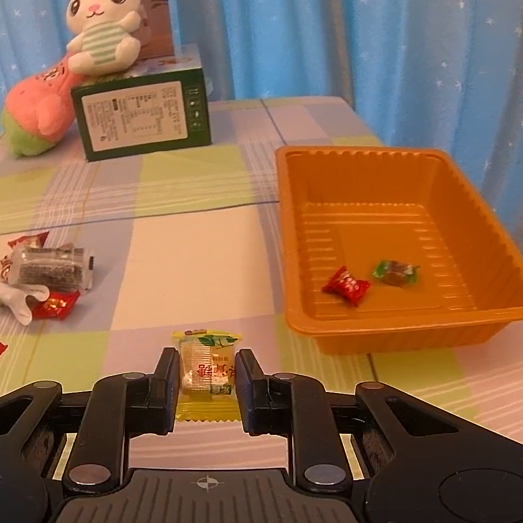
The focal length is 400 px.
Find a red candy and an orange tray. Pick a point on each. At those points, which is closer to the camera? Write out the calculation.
Red candy: at (343, 284), depth ≈ 34.7 cm
Orange tray: at (352, 207), depth ≈ 46.0 cm
Comparison: 34.7 < 46.0
Answer: red candy
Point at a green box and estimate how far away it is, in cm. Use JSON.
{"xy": [149, 107], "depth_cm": 57.7}
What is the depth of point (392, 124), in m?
0.86
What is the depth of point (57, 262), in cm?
39.0
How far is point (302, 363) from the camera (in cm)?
31.0
